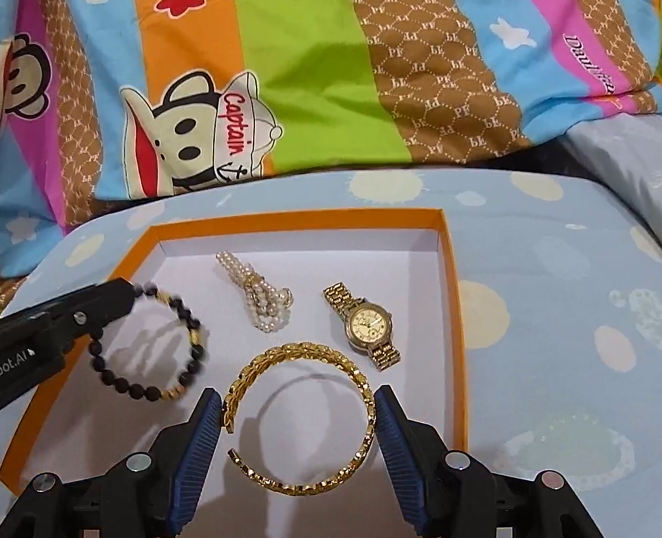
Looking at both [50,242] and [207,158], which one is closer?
[207,158]

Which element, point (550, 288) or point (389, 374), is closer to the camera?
point (389, 374)

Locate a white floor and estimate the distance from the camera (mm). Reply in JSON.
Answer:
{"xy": [306, 270], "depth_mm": 208}

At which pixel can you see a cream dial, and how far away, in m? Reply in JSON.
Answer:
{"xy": [364, 325], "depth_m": 0.158}

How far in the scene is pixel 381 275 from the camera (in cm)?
19.6

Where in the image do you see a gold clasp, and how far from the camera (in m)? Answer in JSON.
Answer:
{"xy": [252, 281], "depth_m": 0.188}

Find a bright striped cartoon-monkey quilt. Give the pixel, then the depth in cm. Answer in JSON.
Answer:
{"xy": [295, 53], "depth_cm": 34.3}

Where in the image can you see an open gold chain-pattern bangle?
[304, 421]

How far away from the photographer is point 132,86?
0.334 metres

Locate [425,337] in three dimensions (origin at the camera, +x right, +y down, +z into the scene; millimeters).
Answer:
(46, 32, 159)

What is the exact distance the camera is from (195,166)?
36.9cm

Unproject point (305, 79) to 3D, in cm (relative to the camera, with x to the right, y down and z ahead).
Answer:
(-2.4, -22.6, 35.9)

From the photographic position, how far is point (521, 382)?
0.133m

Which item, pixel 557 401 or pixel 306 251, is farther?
pixel 306 251

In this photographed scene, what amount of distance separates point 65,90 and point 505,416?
690mm

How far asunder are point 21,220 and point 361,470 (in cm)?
63.4

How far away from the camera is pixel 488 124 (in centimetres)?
30.6

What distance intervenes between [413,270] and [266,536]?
6.16 inches

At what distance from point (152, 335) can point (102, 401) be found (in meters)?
0.053

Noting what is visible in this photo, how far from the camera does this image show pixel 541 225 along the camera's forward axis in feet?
0.701

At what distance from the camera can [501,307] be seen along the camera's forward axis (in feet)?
0.547

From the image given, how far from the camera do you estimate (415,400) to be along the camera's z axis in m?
0.136
